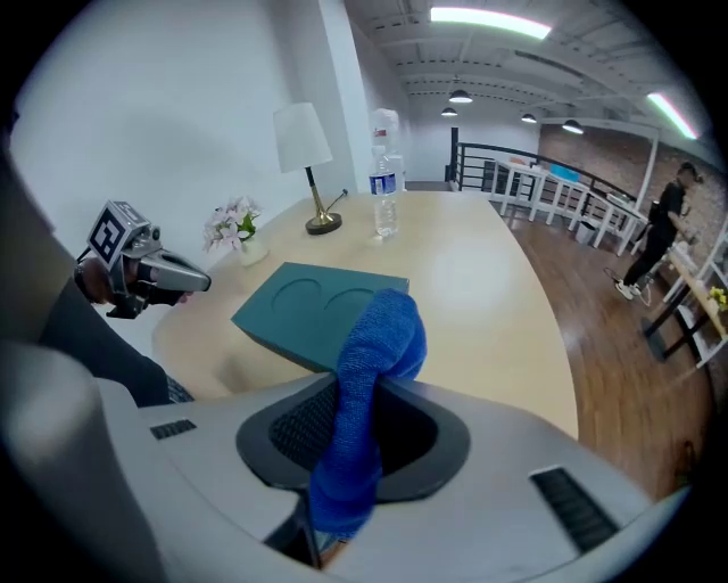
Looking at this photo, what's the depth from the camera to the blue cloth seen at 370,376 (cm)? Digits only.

9.4

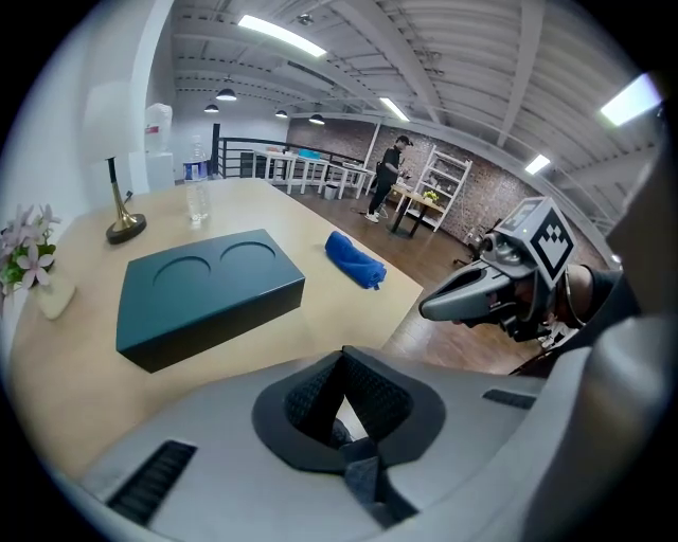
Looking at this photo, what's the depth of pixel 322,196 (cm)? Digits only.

339.3

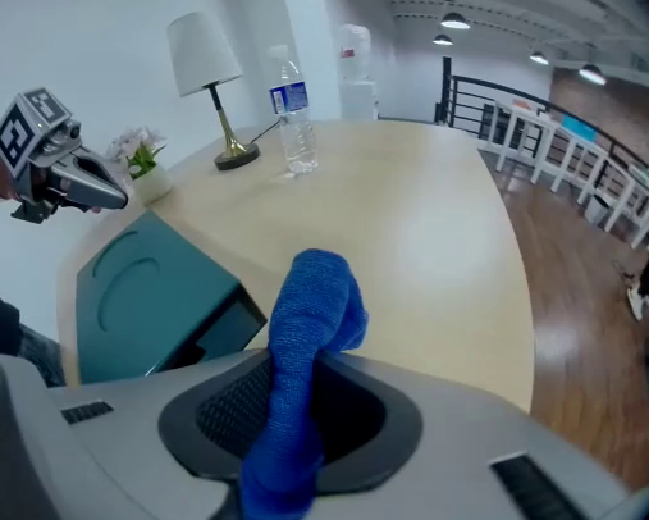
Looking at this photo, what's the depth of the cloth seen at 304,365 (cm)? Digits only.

9.3

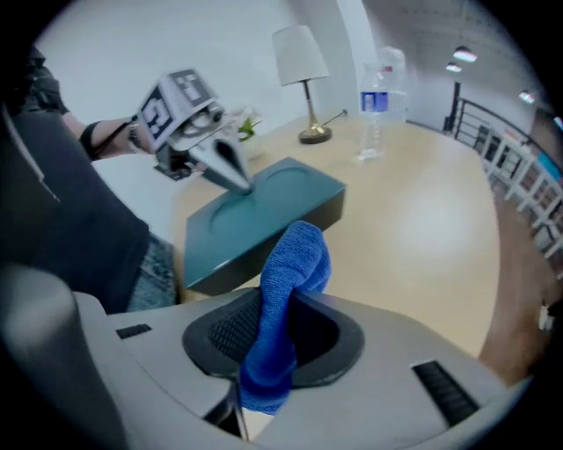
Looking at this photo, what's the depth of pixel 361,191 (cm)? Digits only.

23.3

